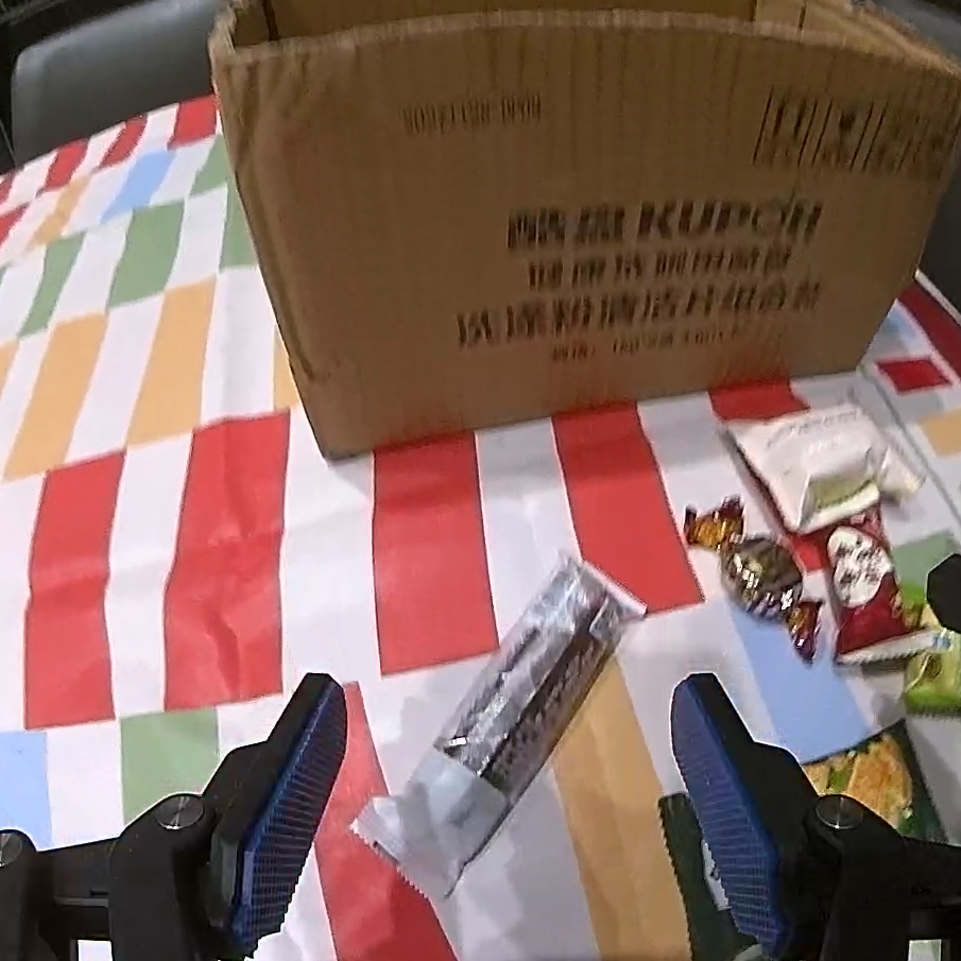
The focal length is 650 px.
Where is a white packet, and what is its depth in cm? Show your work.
Location: (518, 705)
Endpoints: (466, 695), (545, 759)
Size in the image = sqrt((545 - 466)**2 + (759 - 695)**2) = 102 px
Actual size ~ 2.8 cm
Depth = focal length * actual size / size in the image = 650 * 2.8 / 102 = 17.8 cm
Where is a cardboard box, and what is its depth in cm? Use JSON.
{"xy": [530, 177], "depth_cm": 15.0}
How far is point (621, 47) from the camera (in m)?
0.121
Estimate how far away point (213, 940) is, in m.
0.060
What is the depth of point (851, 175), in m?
0.162
